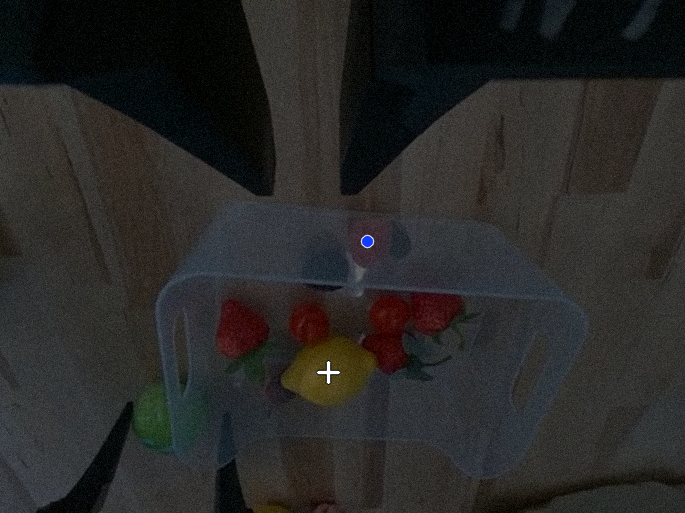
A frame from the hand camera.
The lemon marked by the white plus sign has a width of 4.4 cm.
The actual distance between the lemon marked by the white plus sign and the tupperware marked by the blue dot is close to 8.8 cm.
